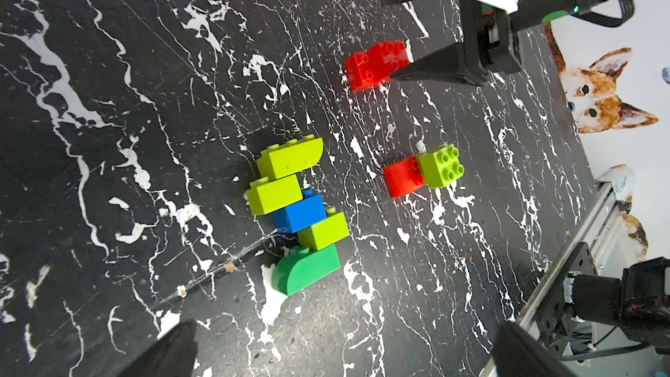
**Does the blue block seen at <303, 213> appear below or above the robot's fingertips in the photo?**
above

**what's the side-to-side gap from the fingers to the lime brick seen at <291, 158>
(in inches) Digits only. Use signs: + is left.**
1.6

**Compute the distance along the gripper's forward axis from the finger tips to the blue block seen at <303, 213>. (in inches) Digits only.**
5.1

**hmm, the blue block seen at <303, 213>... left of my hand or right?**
left

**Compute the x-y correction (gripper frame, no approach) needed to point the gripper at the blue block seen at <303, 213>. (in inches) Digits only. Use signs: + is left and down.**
1.3, 1.8

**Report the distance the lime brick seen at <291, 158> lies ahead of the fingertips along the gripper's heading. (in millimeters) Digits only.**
146

